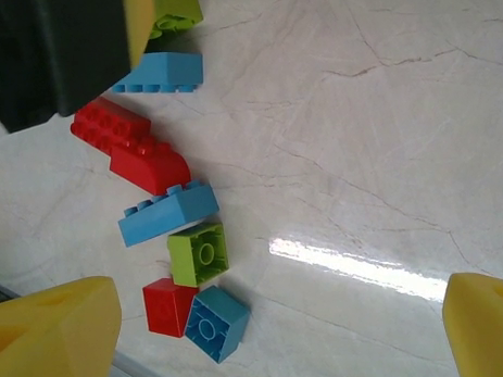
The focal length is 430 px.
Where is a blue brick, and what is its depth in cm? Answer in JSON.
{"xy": [168, 210], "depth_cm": 26.2}
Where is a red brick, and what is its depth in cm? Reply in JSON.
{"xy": [131, 146], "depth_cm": 28.6}
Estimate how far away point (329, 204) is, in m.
0.237
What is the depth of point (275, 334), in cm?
26.6
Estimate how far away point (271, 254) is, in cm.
26.2
